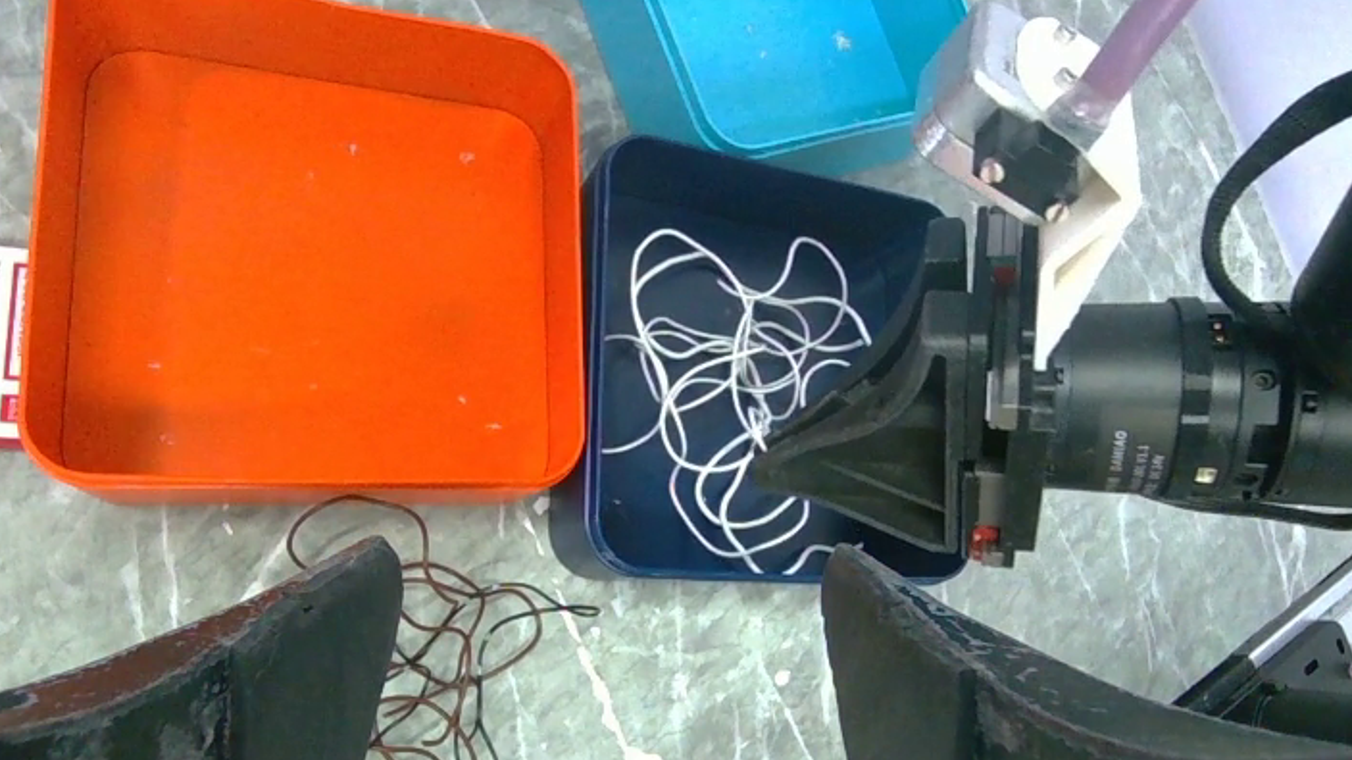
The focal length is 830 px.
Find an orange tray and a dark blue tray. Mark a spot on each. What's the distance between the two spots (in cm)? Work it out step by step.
Orange tray: at (300, 337), depth ≈ 33.7 cm
Dark blue tray: at (737, 202), depth ≈ 40.0 cm
Gap across the image ≈ 19.9 cm
Depth gap = 40.0 − 33.7 = 6.3 cm
Distance = √(gap across the image² + depth gap²) = √(19.9² + 6.3²) = 20.9 cm
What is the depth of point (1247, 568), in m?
0.532
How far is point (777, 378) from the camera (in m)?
0.413
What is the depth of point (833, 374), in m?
0.427
